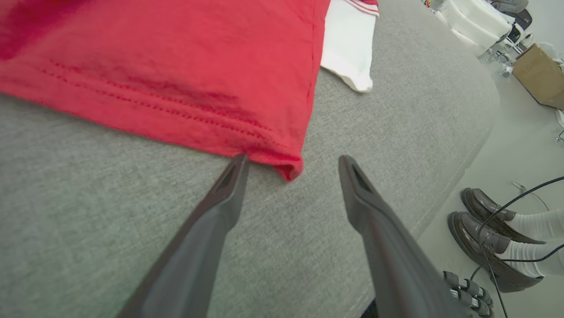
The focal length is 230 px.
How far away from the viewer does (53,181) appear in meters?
0.077

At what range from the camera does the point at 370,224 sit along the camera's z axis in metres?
0.073

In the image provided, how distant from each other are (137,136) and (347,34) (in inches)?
7.21

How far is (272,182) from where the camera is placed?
0.366ft

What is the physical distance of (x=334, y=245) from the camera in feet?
0.371

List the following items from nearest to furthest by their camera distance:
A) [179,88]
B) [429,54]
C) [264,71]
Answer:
1. [179,88]
2. [264,71]
3. [429,54]

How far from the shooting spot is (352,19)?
0.204m

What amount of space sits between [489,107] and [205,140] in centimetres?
37.2

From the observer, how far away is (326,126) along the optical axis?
0.142m

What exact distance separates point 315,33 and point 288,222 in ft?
0.426

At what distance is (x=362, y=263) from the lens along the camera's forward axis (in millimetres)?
116

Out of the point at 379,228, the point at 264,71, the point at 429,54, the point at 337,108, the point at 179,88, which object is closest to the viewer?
the point at 379,228

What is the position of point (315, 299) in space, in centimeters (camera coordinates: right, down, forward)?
(1.5, 6.1, 10.0)

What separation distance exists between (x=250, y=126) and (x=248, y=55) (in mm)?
42

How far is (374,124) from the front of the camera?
0.164 meters

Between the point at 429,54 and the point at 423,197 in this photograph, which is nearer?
the point at 423,197

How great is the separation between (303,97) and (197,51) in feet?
0.196

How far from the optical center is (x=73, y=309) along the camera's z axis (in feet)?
0.223

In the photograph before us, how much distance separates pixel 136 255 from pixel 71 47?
0.276 feet

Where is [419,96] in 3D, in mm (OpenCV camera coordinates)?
(133, -61, 212)

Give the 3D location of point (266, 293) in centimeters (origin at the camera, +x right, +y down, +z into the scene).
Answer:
(-0.6, 5.4, 9.3)

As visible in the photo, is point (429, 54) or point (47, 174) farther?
point (429, 54)

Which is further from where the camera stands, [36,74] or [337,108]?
[337,108]
